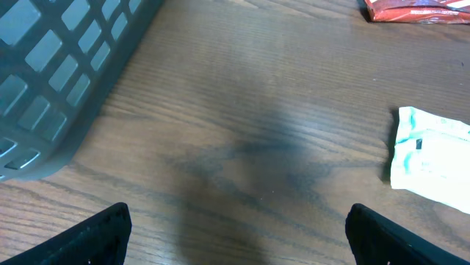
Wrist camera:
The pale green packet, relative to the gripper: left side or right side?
right
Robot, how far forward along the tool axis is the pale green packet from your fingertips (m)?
0.101
